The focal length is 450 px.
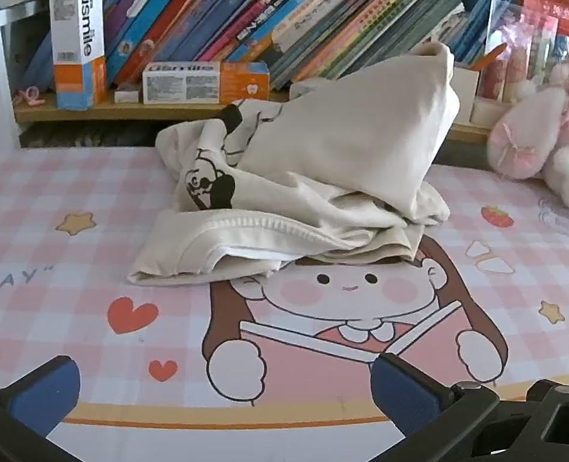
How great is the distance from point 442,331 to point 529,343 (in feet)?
0.238

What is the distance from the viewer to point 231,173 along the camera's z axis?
1.025 ft

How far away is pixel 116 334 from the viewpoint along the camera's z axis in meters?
0.257

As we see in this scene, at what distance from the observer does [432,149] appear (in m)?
0.332

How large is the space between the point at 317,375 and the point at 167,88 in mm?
372

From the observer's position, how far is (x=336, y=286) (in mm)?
316

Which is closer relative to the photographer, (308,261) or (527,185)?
(308,261)

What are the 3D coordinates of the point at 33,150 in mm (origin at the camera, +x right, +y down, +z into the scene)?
(-291, -98, 462)

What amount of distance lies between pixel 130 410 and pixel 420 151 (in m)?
0.265

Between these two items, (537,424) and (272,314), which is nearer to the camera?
(537,424)

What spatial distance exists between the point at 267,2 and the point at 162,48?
14.1 centimetres

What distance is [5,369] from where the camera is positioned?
219 millimetres

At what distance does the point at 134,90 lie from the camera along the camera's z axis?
1.610 feet

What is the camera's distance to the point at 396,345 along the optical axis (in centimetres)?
27.5

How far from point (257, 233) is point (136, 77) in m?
0.327

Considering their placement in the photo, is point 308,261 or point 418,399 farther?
point 308,261

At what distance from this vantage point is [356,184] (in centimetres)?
33.1

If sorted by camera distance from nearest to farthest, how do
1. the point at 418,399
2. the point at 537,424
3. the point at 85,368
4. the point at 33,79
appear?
1. the point at 537,424
2. the point at 418,399
3. the point at 85,368
4. the point at 33,79

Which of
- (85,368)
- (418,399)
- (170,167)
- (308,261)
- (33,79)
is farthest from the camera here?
(33,79)

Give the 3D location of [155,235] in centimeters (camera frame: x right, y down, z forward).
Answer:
(-9.0, 0.3, 30.4)

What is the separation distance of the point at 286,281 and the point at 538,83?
1.429ft

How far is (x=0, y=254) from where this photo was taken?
30.5cm

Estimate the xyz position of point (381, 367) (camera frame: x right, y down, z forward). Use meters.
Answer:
(0.030, 0.041, 0.129)
